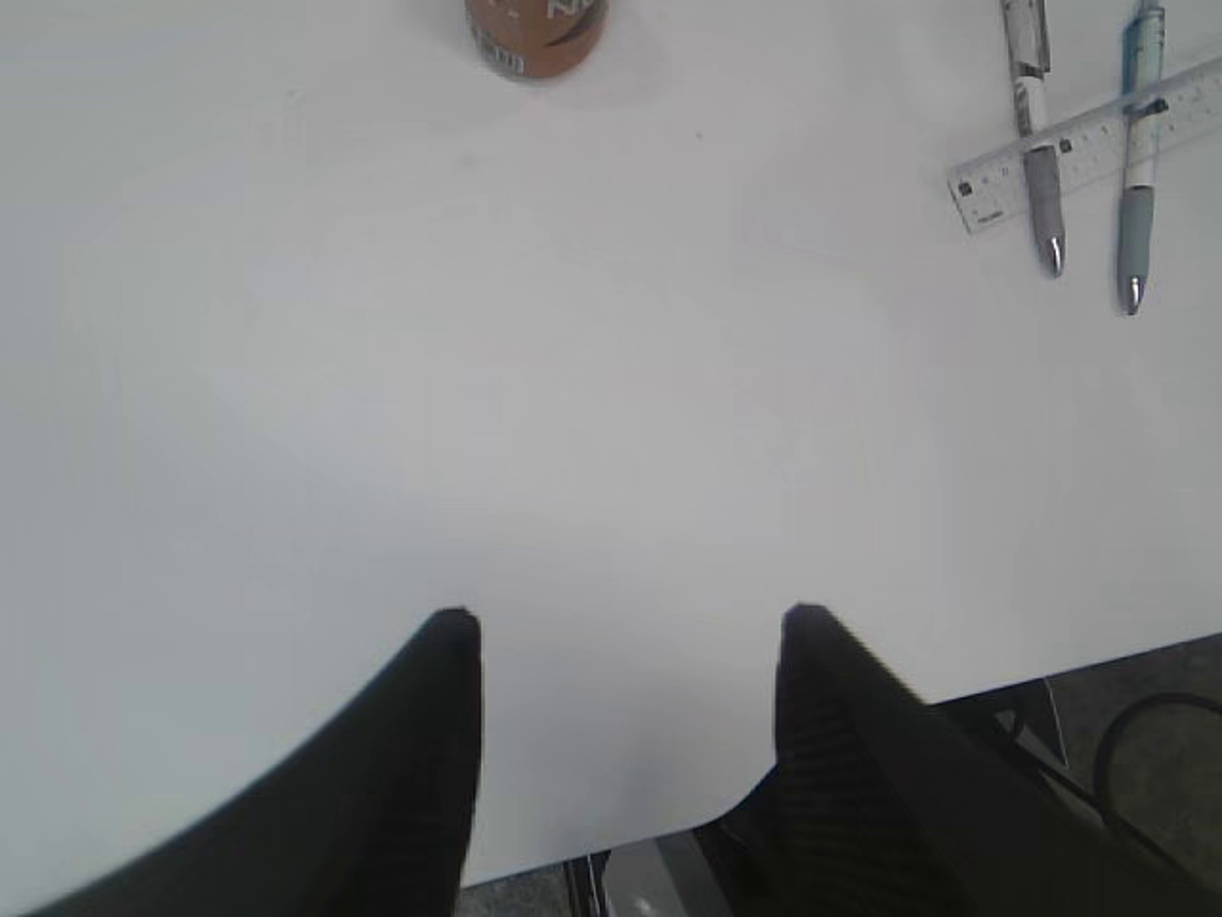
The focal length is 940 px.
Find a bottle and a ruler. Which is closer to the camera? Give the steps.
Bottle: pixel (537, 39), depth ≈ 35.9 cm
Ruler: pixel (1186, 104), depth ≈ 42.3 cm
Comparison: 35.9 < 42.3
Closer to the camera: bottle
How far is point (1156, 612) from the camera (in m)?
0.408
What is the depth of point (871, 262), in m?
0.406
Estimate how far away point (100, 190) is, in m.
0.376
